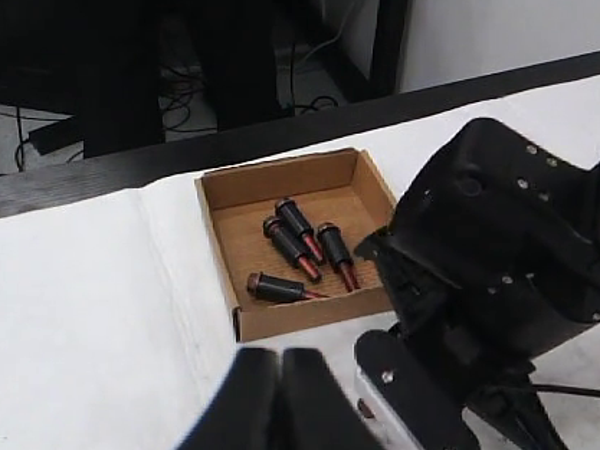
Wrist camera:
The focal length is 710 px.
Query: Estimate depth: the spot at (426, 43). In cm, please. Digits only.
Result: 161.0
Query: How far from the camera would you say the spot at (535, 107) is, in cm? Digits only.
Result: 75.0
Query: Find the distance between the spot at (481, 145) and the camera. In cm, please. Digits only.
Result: 32.3
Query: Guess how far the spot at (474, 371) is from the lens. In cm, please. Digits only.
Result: 37.9
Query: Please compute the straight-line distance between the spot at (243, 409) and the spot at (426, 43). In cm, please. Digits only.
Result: 160.5
